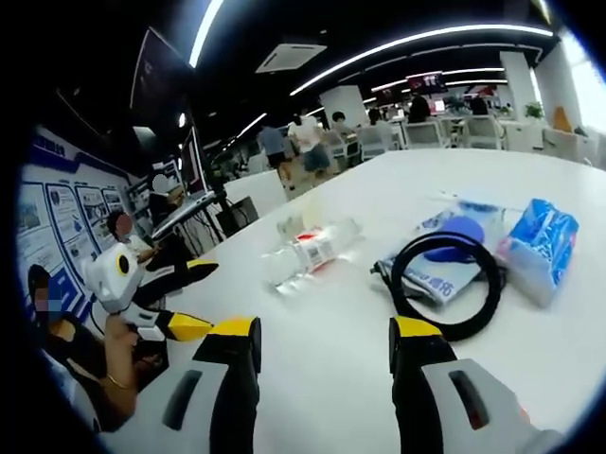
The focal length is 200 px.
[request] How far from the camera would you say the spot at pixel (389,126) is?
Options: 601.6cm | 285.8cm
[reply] 285.8cm
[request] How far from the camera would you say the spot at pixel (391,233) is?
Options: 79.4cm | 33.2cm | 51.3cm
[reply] 33.2cm
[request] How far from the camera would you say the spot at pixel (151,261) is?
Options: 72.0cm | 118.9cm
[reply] 118.9cm
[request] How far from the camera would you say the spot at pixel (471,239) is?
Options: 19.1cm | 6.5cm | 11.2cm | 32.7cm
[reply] 19.1cm
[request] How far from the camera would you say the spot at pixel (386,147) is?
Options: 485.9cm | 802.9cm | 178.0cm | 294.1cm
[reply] 294.1cm
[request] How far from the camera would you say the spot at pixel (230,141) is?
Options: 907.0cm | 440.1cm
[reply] 440.1cm
